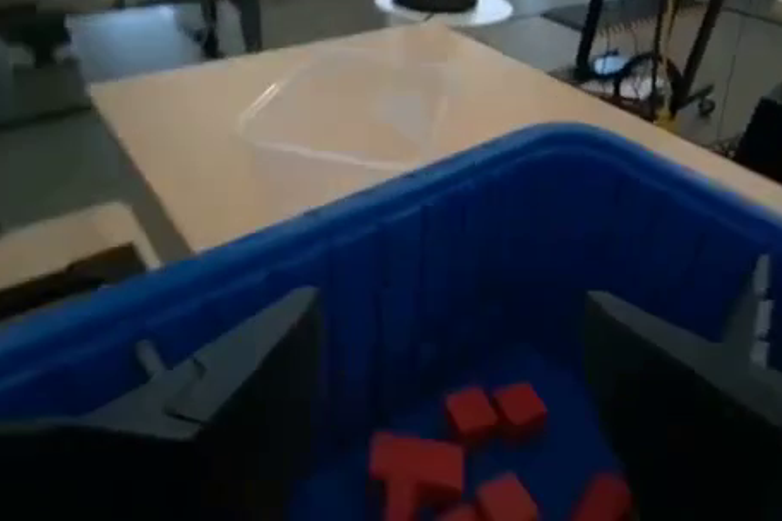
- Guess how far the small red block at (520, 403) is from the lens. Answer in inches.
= 15.6
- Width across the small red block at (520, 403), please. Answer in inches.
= 1.3
